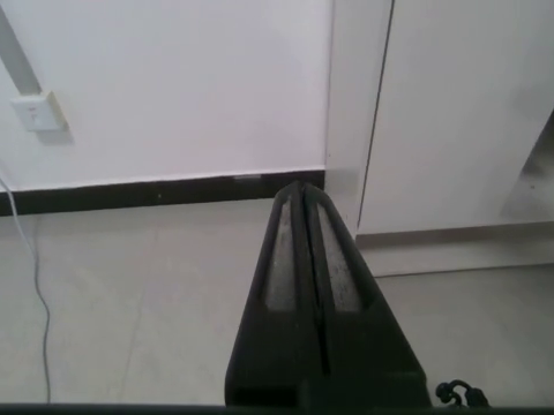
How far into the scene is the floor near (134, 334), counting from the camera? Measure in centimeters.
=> Roughly 58.4 centimeters.
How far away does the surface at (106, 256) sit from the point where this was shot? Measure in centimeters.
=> Roughly 68.8 centimeters.
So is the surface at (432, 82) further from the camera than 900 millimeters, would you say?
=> No.
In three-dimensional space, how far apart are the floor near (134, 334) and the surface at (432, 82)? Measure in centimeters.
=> Roughly 54.8 centimeters.
